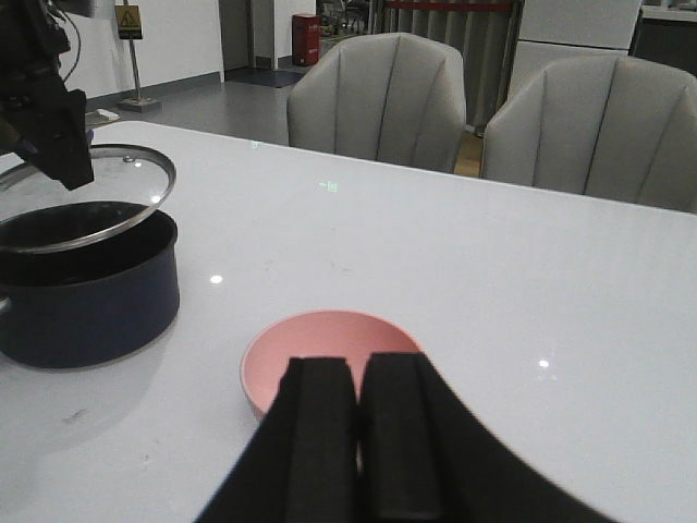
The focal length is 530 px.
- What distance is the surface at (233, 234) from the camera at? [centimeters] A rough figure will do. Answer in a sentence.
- The estimated depth of the surface at (233, 234) from the camera is 69 centimeters.
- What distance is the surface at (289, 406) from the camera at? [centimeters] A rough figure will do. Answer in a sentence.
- The estimated depth of the surface at (289, 406) from the camera is 9 centimeters.
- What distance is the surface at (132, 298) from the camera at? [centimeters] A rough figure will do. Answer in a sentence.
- The estimated depth of the surface at (132, 298) from the camera is 44 centimeters.
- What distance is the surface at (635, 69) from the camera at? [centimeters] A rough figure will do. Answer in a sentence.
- The estimated depth of the surface at (635, 69) from the camera is 120 centimeters.
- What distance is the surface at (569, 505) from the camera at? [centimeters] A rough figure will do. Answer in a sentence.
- The estimated depth of the surface at (569, 505) from the camera is 7 centimeters.
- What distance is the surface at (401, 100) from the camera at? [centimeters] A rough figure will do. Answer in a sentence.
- The estimated depth of the surface at (401, 100) from the camera is 141 centimeters.
